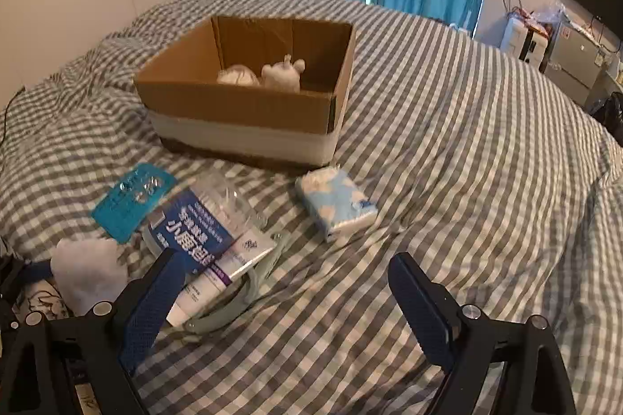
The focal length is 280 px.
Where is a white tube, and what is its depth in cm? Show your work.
Pixel: (254, 244)
Edge pixels: (208, 266), (226, 288)
Size in pixels = √((226 − 208)² + (288 − 266)²) = 28 px
Physical size ≈ 2.2 cm
Depth = focal length × physical size / size in pixels = 280 × 2.2 / 28 = 22.0 cm
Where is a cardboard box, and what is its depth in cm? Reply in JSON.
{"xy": [194, 111], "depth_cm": 24.8}
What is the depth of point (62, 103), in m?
0.429
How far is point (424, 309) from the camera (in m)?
0.073
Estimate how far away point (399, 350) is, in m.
0.162
